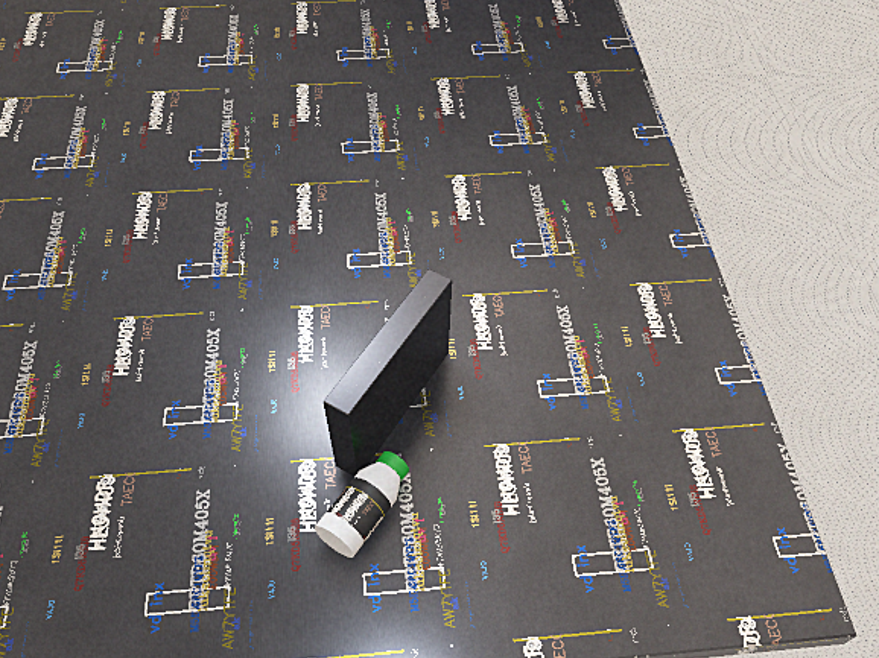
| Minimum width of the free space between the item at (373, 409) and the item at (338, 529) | 0.5 cm |
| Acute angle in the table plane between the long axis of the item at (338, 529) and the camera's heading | 32 degrees |
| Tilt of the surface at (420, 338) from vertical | 0 degrees |
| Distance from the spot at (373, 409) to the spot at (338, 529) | 10.9 cm |
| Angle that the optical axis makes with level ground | 53 degrees |
